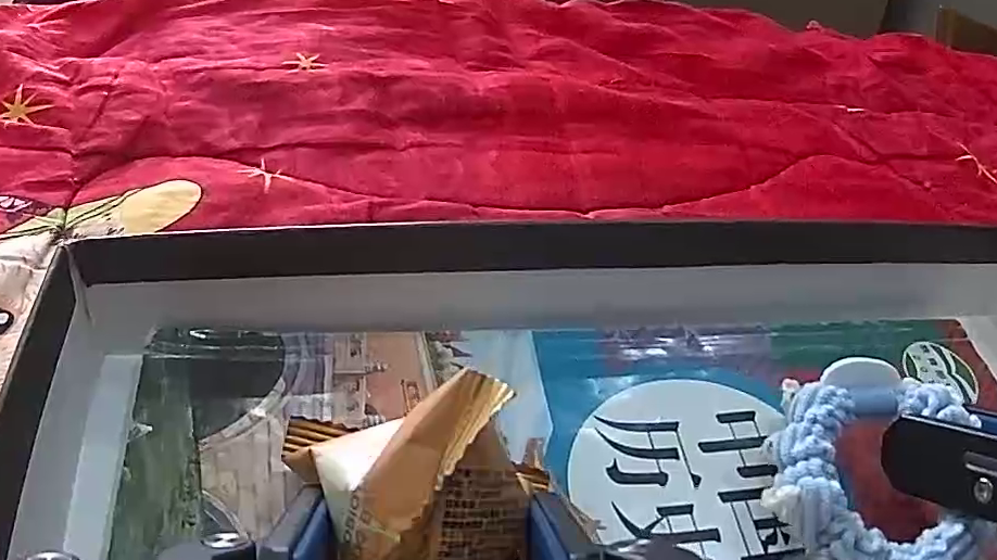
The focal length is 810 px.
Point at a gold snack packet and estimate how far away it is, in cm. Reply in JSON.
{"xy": [428, 501], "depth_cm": 13.4}
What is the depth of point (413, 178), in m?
0.30
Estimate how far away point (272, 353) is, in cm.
21.1
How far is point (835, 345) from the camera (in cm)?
22.8
